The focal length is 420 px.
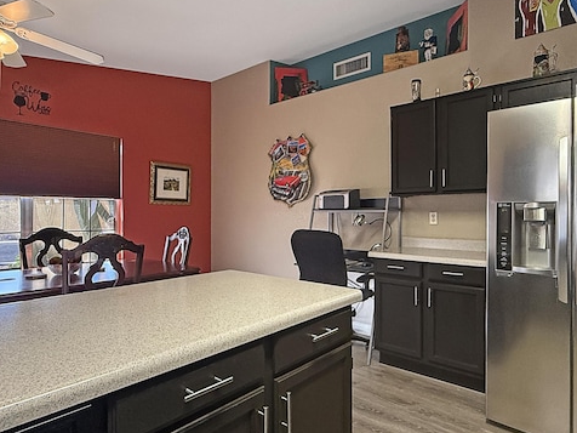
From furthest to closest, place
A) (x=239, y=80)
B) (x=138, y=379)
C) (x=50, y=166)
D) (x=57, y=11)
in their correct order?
(x=239, y=80) → (x=50, y=166) → (x=57, y=11) → (x=138, y=379)

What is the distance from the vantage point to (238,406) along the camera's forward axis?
1.13 metres

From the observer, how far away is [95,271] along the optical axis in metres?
2.57

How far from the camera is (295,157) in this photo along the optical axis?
4763 millimetres

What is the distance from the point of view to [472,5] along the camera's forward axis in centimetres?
330

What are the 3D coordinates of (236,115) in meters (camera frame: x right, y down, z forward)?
(-0.65, -1.30, 5.52)

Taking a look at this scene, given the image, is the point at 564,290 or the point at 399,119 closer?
the point at 564,290

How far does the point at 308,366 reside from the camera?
137 cm

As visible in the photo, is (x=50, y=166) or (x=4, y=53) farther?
(x=50, y=166)

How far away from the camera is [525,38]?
9.97ft

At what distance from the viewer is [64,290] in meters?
2.59

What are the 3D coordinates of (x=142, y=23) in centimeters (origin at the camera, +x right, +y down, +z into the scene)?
(-132, -176, 398)

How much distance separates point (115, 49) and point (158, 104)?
0.94 meters

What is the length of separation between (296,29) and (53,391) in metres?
4.00

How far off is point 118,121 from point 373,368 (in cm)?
392

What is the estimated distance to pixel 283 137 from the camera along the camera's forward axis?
4927 mm

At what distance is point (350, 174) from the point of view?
424 centimetres

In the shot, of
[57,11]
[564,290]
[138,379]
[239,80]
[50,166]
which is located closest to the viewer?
[138,379]

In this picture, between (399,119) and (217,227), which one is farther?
(217,227)

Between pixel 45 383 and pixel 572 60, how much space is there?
11.3ft

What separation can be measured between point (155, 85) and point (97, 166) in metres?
1.27

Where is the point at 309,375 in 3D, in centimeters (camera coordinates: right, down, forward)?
(7, 53, 138)

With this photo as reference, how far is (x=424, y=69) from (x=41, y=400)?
3713 millimetres
